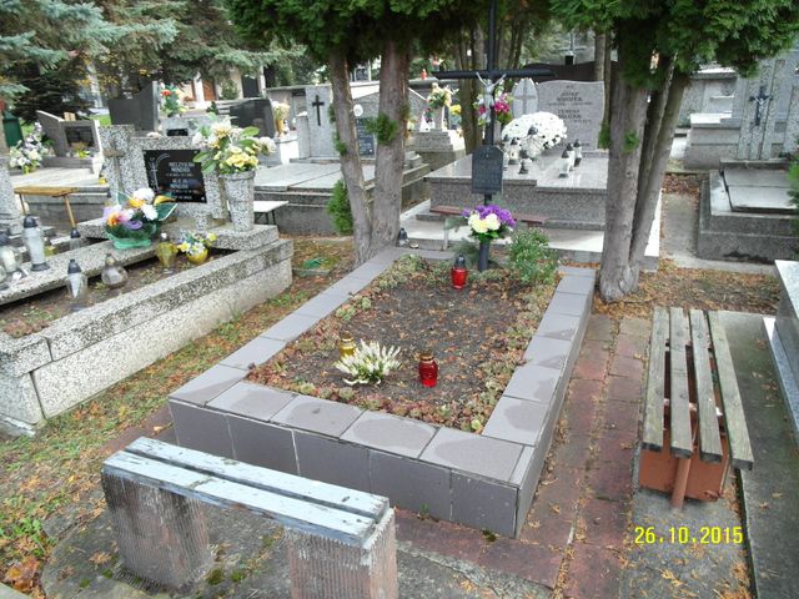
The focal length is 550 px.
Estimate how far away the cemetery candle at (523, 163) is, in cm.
521.0
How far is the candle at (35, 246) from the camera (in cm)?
359.8
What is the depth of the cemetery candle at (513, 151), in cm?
573.0
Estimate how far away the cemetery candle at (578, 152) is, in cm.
568.8
